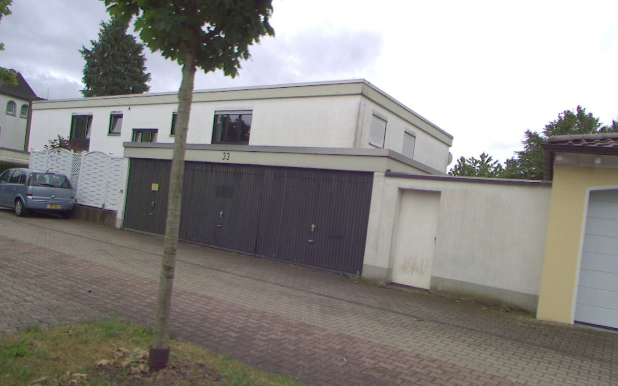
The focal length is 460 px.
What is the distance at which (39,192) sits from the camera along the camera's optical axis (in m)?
16.1

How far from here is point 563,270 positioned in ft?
23.8

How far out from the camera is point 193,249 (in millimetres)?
12407

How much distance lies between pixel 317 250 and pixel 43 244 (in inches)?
237

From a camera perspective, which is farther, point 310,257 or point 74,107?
point 74,107

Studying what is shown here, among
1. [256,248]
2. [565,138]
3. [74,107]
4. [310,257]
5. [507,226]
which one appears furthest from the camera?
[74,107]

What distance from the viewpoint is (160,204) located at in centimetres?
1465

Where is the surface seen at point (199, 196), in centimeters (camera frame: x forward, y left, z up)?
(1364, 316, -11)

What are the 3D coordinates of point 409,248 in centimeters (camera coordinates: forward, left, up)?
(978, -217, -116)

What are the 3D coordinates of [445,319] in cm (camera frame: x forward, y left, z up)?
(681, -207, -185)

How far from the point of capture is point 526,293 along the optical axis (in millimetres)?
8072

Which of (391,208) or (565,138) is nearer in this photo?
(565,138)

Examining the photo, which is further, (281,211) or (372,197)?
(281,211)

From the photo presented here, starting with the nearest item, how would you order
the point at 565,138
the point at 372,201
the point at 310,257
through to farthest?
the point at 565,138, the point at 372,201, the point at 310,257

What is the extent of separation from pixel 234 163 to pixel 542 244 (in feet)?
26.2

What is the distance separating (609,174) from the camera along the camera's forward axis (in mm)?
7110

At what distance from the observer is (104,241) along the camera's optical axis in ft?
40.0

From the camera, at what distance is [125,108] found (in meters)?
27.2

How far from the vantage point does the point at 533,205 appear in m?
8.23

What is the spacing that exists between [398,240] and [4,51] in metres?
12.8

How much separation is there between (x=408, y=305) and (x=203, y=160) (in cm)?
804

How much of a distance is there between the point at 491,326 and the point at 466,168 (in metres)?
39.2

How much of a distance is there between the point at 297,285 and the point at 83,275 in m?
3.55
